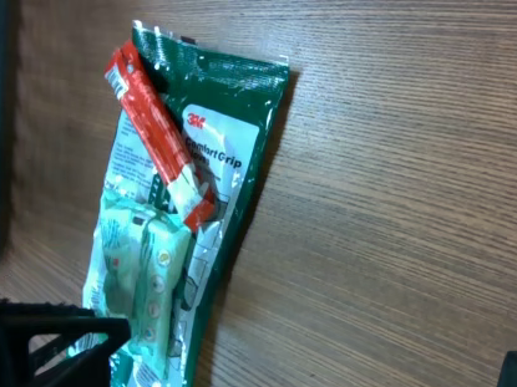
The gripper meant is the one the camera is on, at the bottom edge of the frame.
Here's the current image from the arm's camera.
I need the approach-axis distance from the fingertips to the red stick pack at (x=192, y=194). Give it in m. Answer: 0.17
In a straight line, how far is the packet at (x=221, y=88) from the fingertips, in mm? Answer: 214
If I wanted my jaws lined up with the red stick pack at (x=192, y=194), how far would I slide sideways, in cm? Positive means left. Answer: +7
